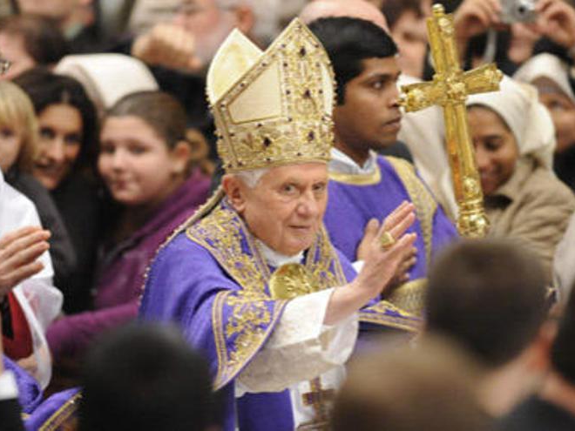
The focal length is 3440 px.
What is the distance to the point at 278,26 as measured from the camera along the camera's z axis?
59.4ft

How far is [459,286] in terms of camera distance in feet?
24.0

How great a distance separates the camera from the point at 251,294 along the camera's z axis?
10.6 meters

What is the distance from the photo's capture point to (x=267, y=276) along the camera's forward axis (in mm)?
10977

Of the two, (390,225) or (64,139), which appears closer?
(390,225)

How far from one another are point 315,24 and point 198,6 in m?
4.97

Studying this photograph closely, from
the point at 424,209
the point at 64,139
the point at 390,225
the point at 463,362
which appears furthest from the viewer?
the point at 64,139

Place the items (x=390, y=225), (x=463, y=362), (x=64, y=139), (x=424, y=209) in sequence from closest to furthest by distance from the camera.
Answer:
(x=463, y=362) → (x=390, y=225) → (x=424, y=209) → (x=64, y=139)

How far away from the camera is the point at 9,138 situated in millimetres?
14631

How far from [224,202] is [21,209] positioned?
2.00 metres

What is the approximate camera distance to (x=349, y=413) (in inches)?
242

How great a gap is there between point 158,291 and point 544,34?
6219 millimetres

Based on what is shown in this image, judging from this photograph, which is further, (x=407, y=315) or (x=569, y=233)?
(x=569, y=233)

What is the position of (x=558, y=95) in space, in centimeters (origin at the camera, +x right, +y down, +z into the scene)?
(128, -57, 1626)

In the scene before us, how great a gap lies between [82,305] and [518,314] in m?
8.03

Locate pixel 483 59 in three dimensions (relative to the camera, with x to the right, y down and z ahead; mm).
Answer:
(975, -774, 17058)

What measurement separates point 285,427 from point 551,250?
392 centimetres

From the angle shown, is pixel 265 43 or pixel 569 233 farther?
pixel 265 43

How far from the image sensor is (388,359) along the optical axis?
6230mm

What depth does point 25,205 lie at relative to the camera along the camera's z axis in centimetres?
1311

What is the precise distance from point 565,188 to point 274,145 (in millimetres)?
4391

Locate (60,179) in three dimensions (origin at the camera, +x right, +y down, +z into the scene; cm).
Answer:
(-105, -17, 1590)

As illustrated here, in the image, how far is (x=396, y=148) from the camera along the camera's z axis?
49.5 feet
